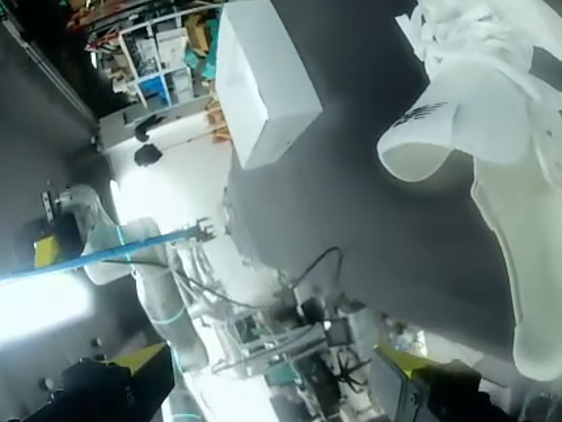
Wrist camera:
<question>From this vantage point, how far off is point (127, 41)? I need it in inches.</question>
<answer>102</answer>
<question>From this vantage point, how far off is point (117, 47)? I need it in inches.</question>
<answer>102</answer>
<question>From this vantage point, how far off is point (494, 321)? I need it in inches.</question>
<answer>9</answer>
